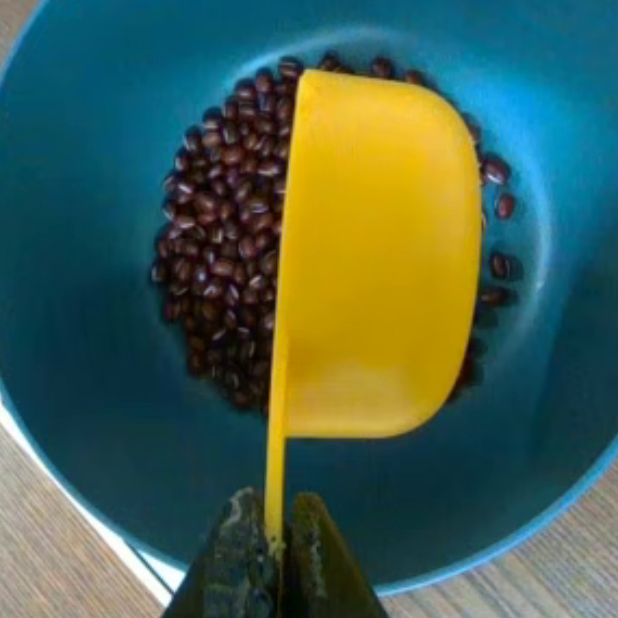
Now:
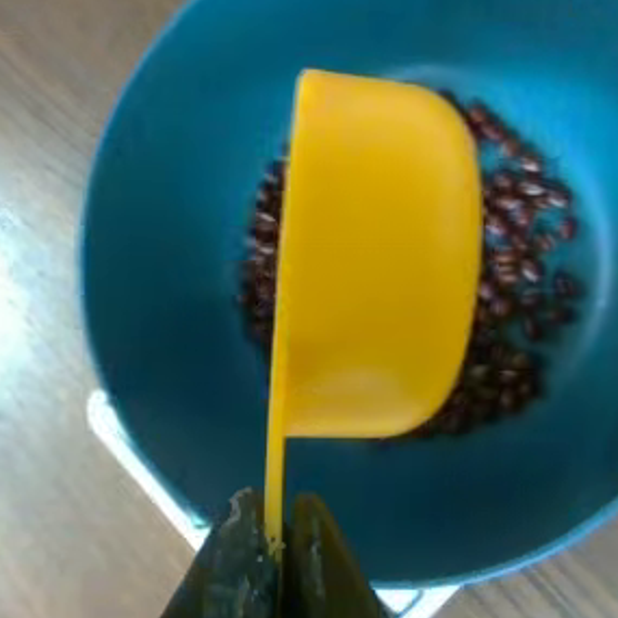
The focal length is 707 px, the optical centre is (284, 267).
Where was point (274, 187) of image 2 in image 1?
[194, 158]
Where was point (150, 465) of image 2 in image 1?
[51, 466]
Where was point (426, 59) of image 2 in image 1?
[360, 19]
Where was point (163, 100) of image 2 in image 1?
[67, 53]
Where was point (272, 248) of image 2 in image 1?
[191, 223]
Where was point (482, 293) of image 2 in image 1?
hidden
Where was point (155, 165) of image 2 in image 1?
[57, 127]
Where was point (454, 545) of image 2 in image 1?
[386, 547]
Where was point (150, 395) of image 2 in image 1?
[52, 387]
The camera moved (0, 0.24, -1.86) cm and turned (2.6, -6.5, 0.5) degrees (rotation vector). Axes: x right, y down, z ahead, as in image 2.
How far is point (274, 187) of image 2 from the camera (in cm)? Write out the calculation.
In image 1: (194, 158)
Lens distortion: small
Corrected for the turn = (194, 158) rotated by (-2.6, 6.5, -0.5) degrees = (274, 192)
Disparity in y = 192 - 187 = 5 px, too small to triangulate
Depth by eye: about 24.6 cm
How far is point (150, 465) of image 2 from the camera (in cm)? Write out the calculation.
In image 1: (51, 466)
Lens distortion: small
Corrected for the turn = (51, 466) rotated by (-2.6, 6.5, -0.5) degrees = (136, 496)
Disparity in y = 496 - 465 = 31 px
Pixels from centre = 496 - 267 = 229 px
Depth = (focal length * move down - pixels from centre * move ahead) / disparity = (707 * 0.24 - 229 * (-1.86)) / 31 = (169.68 - (-425.94)) / 31 = 595.62 / 31 = 19.2 cm
